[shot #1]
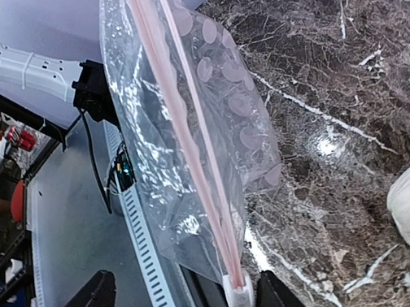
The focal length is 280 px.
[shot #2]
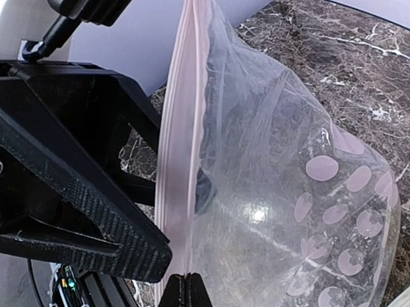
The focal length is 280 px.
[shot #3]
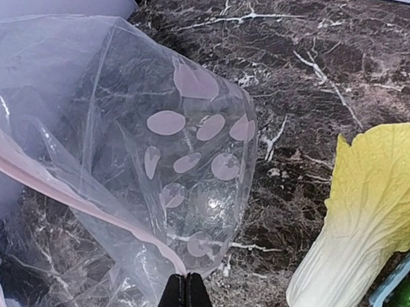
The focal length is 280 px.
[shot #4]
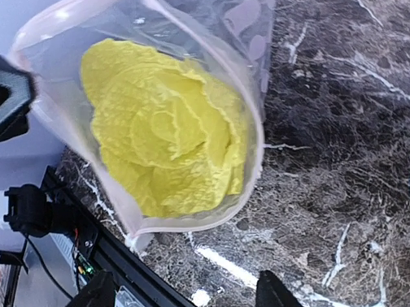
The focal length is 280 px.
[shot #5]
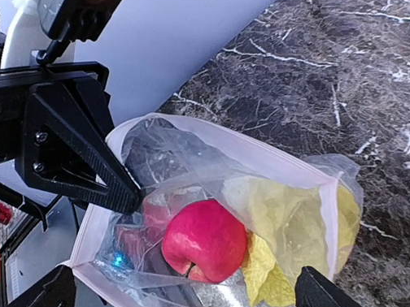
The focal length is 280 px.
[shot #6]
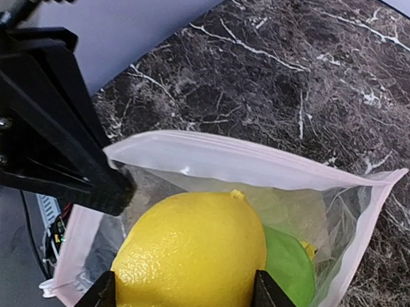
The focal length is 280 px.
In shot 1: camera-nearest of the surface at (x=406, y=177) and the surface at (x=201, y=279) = surface at (x=406, y=177)
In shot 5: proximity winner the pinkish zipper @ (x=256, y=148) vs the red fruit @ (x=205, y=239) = pinkish zipper
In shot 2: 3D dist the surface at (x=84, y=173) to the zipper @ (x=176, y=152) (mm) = 39
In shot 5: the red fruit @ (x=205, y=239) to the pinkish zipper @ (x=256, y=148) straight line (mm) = 114
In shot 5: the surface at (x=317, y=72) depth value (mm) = 456
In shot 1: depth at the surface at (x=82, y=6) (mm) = 530
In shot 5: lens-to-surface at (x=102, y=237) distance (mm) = 156
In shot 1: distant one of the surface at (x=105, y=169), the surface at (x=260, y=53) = surface at (x=105, y=169)
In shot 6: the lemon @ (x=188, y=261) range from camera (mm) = 85
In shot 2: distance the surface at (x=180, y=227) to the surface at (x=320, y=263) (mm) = 266
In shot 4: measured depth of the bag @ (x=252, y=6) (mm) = 401
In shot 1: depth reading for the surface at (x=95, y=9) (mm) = 549
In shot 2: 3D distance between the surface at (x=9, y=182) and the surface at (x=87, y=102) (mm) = 58
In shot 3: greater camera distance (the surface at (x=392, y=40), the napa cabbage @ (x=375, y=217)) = surface at (x=392, y=40)
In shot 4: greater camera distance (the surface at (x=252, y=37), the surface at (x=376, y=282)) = surface at (x=252, y=37)
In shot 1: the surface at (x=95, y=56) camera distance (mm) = 627
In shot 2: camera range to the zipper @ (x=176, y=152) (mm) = 105
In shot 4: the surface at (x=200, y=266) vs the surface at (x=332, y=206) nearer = surface at (x=332, y=206)
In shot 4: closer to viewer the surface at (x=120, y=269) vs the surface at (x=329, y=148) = surface at (x=329, y=148)
